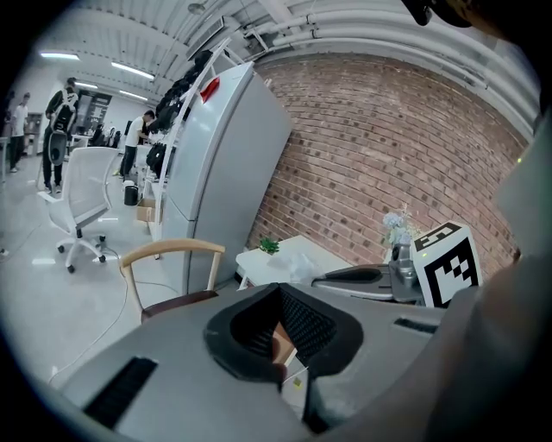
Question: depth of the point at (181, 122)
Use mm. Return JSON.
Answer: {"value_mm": 782}

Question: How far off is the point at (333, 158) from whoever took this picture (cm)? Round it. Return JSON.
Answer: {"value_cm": 80}

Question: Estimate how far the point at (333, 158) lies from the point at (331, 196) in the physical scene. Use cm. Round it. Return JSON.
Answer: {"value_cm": 27}

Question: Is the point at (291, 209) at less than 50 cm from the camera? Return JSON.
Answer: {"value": false}

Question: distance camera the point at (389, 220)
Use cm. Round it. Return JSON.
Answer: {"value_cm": 29}

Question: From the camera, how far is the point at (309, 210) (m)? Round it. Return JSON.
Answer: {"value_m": 0.90}

